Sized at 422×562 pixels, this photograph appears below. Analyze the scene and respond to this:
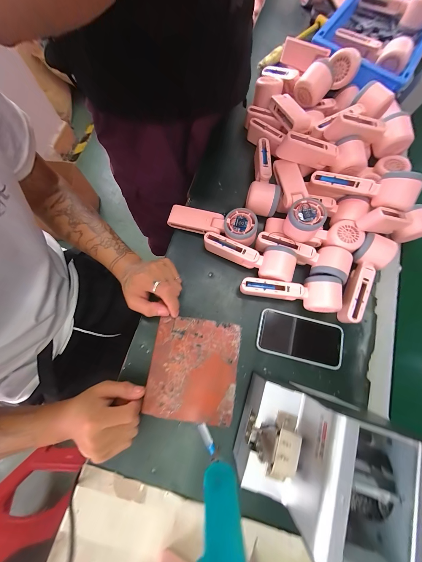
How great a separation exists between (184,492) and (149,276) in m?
0.32

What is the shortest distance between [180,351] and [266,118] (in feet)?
1.60

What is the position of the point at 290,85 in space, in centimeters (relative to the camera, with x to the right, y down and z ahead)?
(16.5, -40.3, 42.7)

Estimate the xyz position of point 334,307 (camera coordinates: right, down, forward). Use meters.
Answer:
(0.197, 0.043, 0.333)

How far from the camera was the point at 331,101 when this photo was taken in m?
0.44

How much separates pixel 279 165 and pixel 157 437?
52.0 cm

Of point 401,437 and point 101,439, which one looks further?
point 101,439

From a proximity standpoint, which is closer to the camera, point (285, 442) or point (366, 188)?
point (285, 442)

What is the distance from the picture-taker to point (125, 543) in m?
0.29

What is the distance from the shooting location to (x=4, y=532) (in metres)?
0.56

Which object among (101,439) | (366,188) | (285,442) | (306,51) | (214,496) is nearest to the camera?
(214,496)

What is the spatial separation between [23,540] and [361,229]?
42.40 inches

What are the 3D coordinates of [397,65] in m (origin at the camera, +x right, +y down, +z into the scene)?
(0.399, -0.461, 0.444)

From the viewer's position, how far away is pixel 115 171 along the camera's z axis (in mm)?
471

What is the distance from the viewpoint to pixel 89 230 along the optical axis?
15.05 inches

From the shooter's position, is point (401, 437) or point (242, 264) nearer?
point (401, 437)

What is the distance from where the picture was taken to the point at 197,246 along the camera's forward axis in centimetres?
40.4

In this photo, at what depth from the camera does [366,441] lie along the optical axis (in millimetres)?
266

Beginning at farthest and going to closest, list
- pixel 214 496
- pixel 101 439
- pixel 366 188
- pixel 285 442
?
pixel 366 188 → pixel 101 439 → pixel 285 442 → pixel 214 496

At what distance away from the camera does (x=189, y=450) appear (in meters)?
0.32

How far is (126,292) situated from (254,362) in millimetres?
242

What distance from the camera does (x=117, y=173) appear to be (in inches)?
18.65

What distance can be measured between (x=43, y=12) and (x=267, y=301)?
19.30 inches
